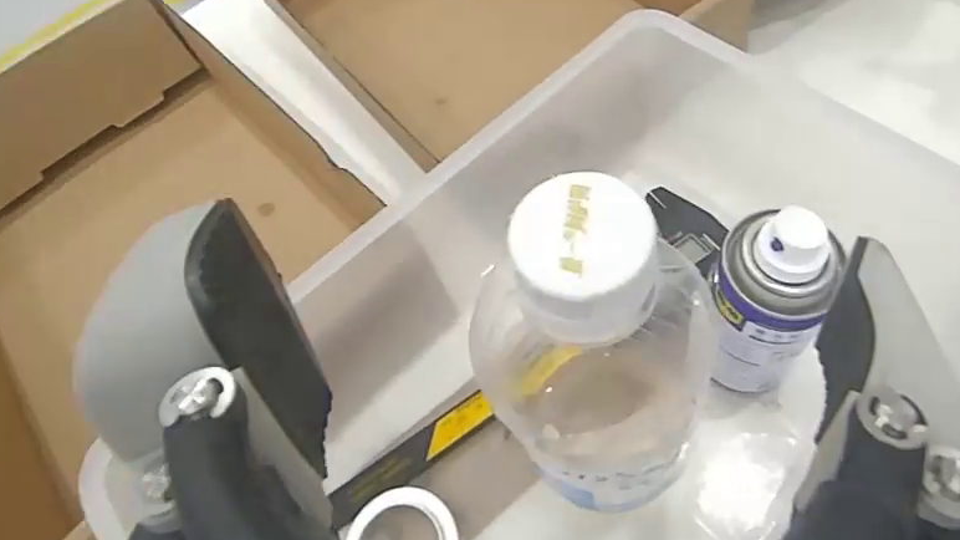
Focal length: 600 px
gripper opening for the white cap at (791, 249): 0.9 inches
